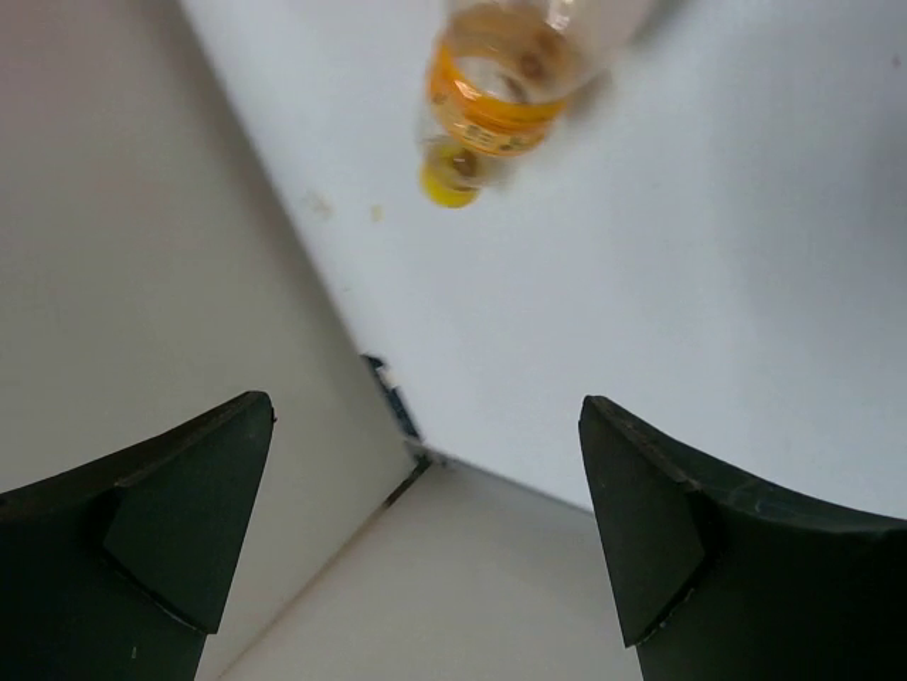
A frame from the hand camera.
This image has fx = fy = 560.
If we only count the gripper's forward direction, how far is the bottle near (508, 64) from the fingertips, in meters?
Around 0.134 m.

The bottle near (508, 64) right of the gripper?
Yes.

